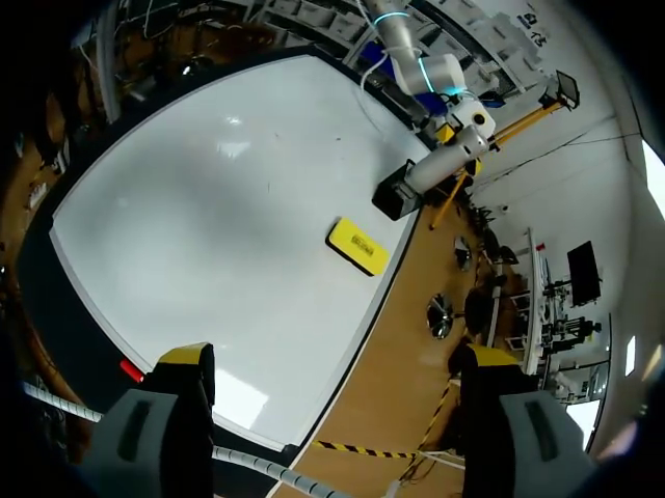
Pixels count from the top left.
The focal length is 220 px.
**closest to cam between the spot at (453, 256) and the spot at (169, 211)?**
The spot at (169, 211)

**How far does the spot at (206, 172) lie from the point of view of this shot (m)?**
0.290 m

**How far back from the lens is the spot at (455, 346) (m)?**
1.636 m

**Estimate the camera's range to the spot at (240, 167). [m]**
0.321 m

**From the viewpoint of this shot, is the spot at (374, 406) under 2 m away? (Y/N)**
Y

